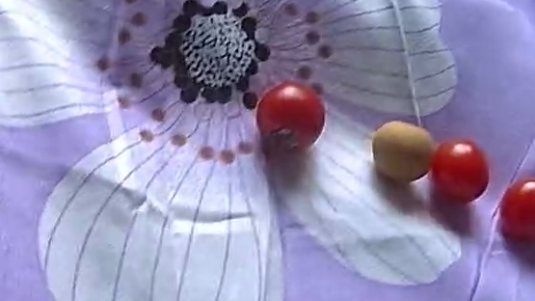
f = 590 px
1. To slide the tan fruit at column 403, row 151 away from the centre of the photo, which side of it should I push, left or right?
left
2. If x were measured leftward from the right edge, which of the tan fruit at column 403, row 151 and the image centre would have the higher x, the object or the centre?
the centre
